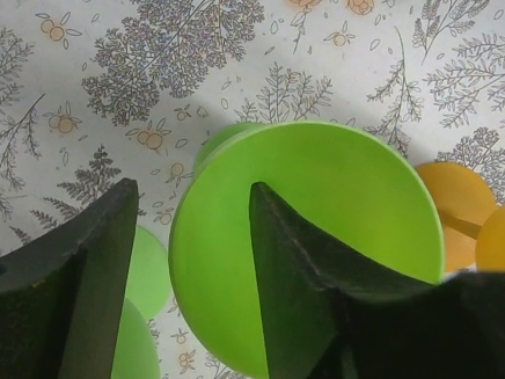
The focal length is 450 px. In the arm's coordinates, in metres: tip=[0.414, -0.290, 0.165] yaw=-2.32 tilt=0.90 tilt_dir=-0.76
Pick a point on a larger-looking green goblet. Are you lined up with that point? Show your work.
Larger-looking green goblet: pixel (348, 220)
Where the gripper would land, going straight down: (187, 189)
Error right in the image ≈ 0.053 m
Error up in the image ≈ -0.011 m
Image right, in the arm's axes = (cos(yaw), sin(yaw)) = (cos(-2.32), sin(-2.32)) = (-0.681, -0.732)
Image up, in the arm's axes = (-sin(yaw), cos(yaw)) = (0.732, -0.681)
Move = error right · image right + error up · image up = 0.053 · (-0.681, -0.732) + (-0.011) · (0.732, -0.681) = (-0.044, -0.031) m
Target = tip + move = (0.414, -0.290) + (-0.044, -0.031) = (0.370, -0.321) m
Distance to move = √((-0.044)² + (-0.031)²) = 0.054 m
Lined up (within 0.02 m)? 0.054 ≥ 0.02, so no
